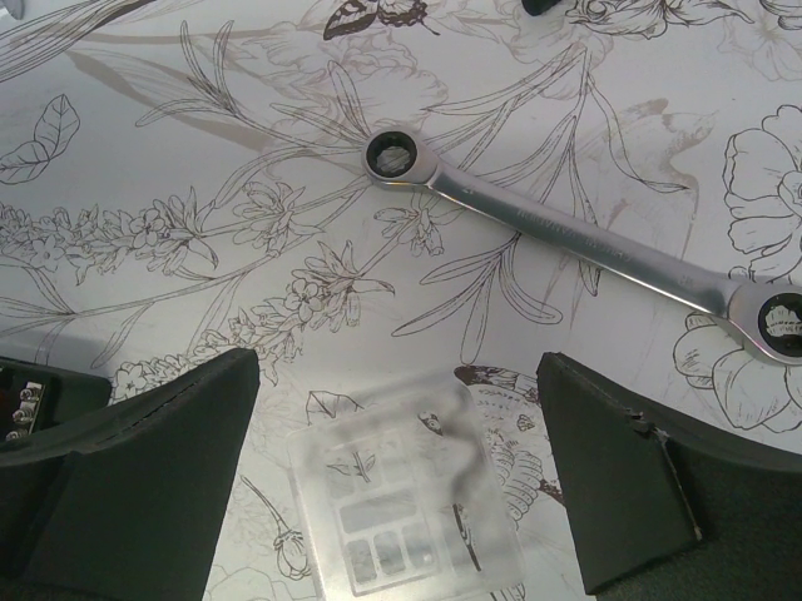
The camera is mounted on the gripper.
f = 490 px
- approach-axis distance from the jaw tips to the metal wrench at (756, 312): 5.3 centimeters.
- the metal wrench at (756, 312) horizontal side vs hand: Right.
